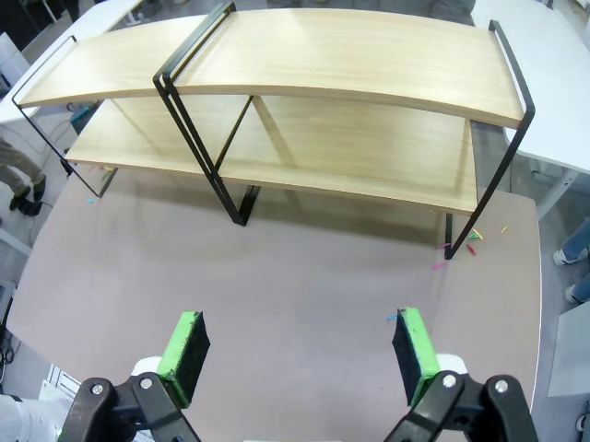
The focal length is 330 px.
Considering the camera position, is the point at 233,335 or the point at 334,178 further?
the point at 233,335

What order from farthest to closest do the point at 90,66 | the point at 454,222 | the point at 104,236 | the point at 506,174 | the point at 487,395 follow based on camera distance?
the point at 506,174
the point at 104,236
the point at 454,222
the point at 90,66
the point at 487,395

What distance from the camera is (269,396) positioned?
48.3 cm

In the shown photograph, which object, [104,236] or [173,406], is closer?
[173,406]

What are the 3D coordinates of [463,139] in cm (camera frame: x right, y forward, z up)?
(26.4, 48.3, 14.2)

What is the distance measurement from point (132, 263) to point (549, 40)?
5.165ft

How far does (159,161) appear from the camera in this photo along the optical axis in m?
0.539

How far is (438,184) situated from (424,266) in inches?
6.71

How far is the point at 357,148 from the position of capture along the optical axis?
0.497 metres

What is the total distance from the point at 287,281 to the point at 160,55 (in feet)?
1.356

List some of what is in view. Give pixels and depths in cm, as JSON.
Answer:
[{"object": "shelves", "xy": [341, 55], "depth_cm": 33.4}]

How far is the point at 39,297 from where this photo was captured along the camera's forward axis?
2.016 ft

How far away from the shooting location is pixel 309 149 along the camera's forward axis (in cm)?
50.8

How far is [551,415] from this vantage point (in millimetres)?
947

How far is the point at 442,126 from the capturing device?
50.2 centimetres

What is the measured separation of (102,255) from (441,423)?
74.3cm

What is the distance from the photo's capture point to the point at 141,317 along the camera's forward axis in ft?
1.869

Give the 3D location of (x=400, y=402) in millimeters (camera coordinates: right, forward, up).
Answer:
(157, 455, -273)
